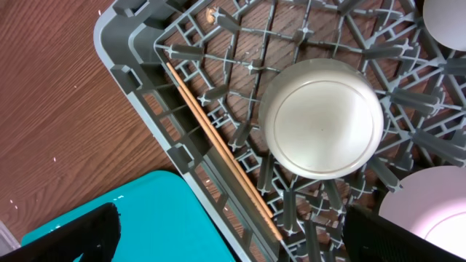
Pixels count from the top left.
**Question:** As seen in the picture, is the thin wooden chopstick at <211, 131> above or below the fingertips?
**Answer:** above

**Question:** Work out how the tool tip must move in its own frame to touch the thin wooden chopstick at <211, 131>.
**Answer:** left by 2.6 cm, down by 5.7 cm, forward by 20.5 cm

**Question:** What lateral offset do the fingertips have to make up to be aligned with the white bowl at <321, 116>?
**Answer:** right by 7.5 cm

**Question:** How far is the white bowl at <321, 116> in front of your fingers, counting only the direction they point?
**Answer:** 11.4 cm

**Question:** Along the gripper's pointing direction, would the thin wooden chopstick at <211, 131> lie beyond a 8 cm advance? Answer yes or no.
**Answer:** yes

